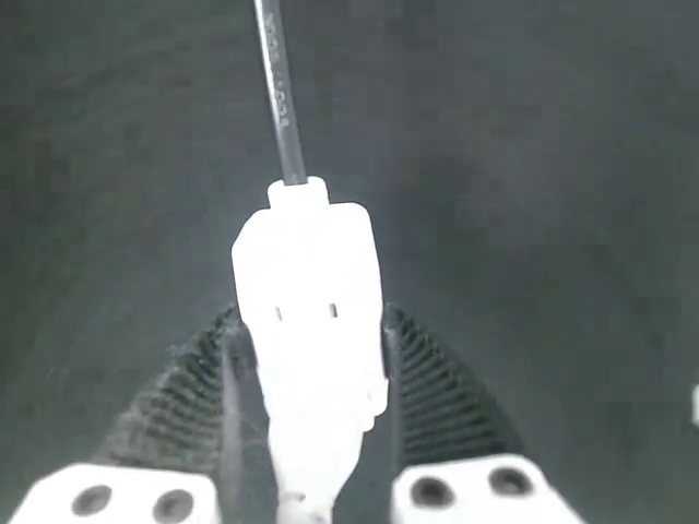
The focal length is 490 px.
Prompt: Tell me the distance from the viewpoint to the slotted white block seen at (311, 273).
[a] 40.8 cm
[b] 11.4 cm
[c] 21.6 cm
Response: b

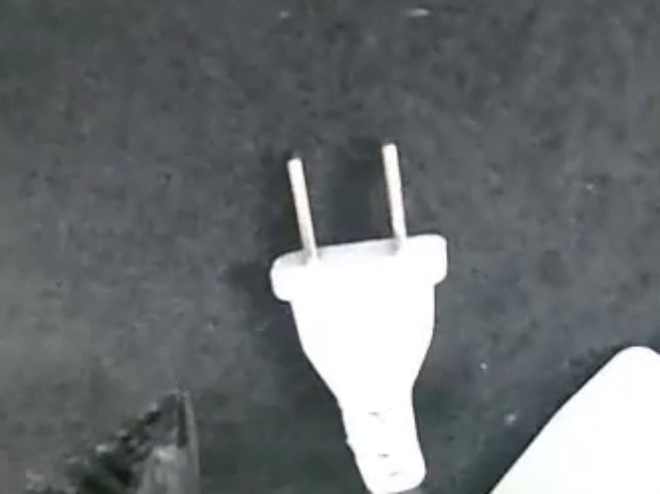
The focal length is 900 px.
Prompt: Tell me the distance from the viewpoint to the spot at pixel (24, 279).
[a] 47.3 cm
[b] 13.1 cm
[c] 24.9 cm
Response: b

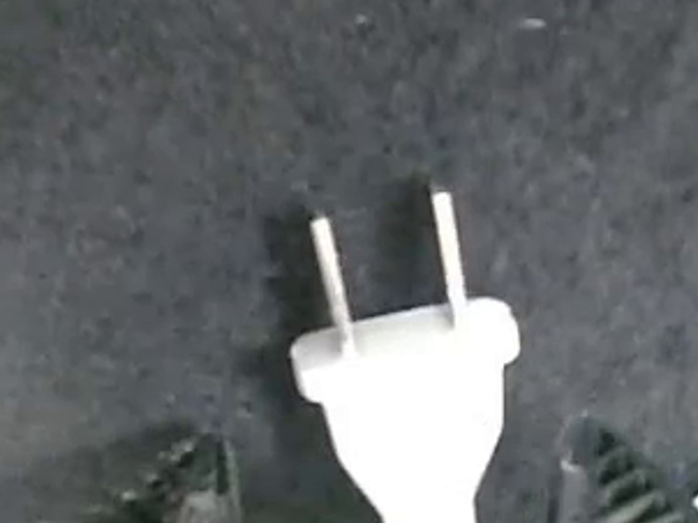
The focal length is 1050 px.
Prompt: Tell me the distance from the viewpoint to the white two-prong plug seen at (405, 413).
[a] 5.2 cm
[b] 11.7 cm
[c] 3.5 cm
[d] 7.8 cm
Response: b

